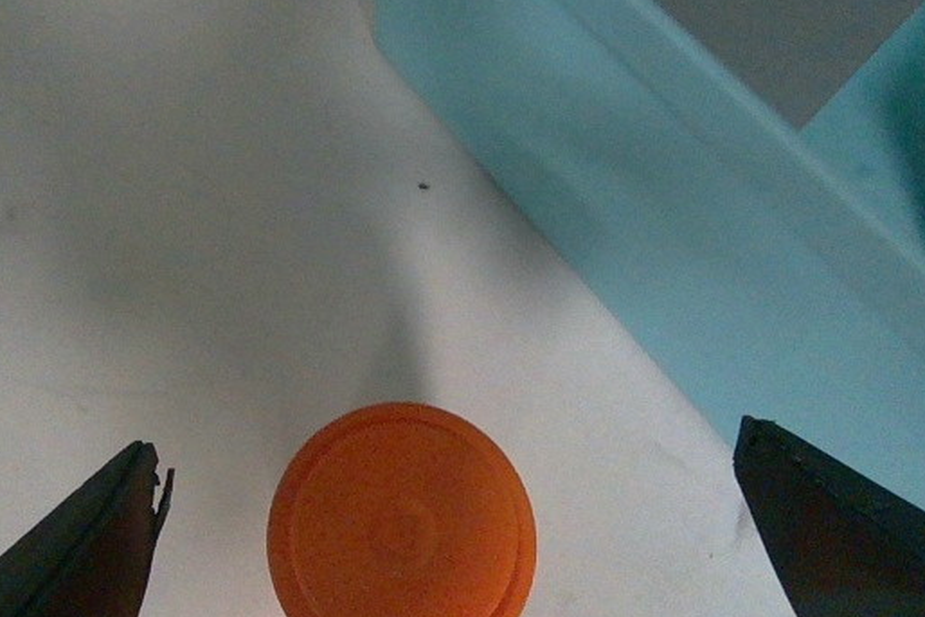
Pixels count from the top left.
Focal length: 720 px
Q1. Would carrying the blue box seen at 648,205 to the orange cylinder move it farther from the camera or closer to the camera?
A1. closer

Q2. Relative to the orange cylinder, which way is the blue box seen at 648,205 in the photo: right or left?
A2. right

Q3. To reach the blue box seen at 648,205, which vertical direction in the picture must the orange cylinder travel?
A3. up

